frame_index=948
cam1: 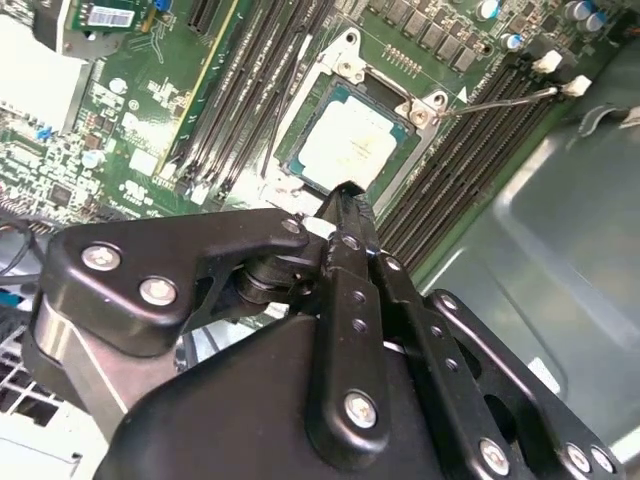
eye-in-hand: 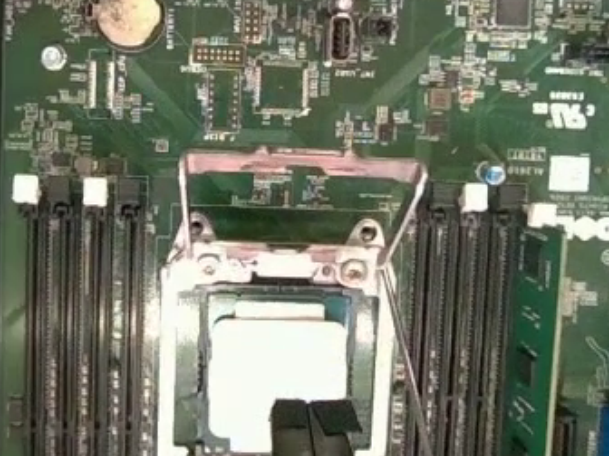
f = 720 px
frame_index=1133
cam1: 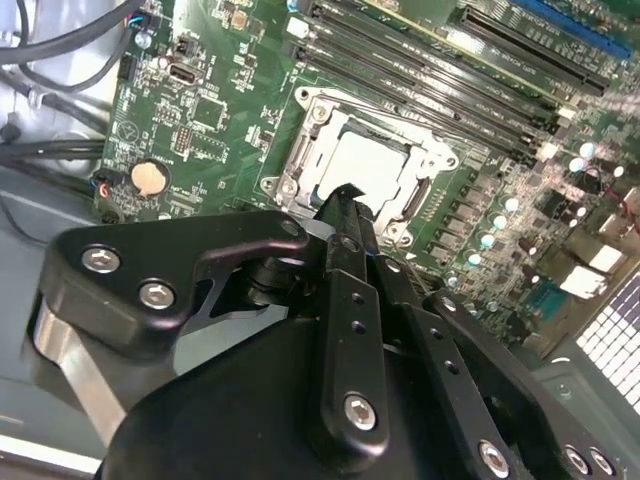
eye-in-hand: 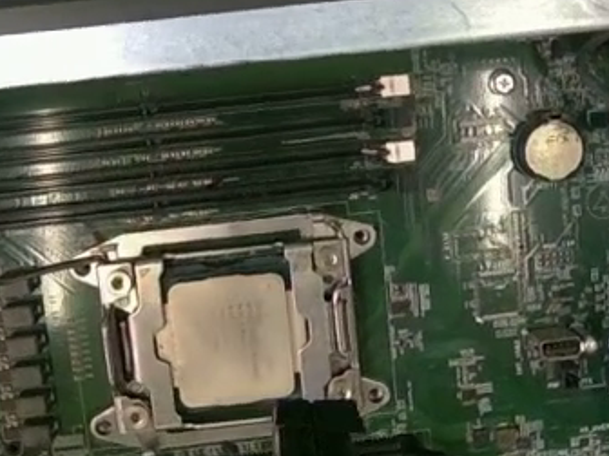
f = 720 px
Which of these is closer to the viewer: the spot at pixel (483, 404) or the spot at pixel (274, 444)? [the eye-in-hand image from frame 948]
The spot at pixel (274, 444)

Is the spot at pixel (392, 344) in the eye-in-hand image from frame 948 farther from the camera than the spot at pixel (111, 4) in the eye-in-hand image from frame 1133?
Yes

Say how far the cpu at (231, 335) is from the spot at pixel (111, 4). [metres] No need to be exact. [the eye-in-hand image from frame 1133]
0.17 metres

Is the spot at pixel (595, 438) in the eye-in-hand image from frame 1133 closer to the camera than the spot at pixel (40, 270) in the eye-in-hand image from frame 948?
No

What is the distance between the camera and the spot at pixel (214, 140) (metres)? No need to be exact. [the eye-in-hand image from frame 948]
0.23 metres

